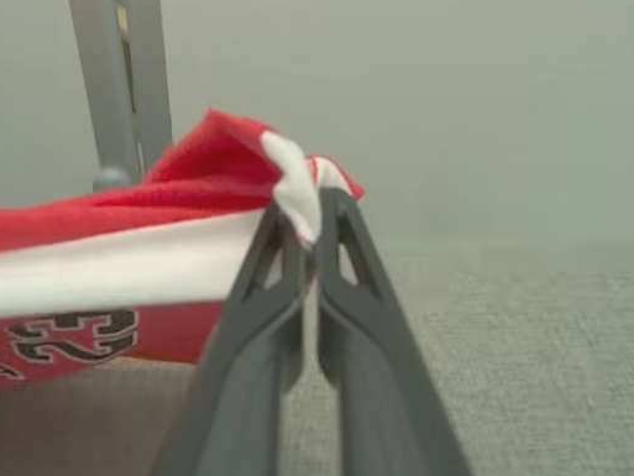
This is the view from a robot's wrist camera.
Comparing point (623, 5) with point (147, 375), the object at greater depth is point (623, 5).
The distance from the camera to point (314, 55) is 53.9 centimeters.
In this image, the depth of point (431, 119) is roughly 58.6 centimeters.
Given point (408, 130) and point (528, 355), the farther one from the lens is point (408, 130).
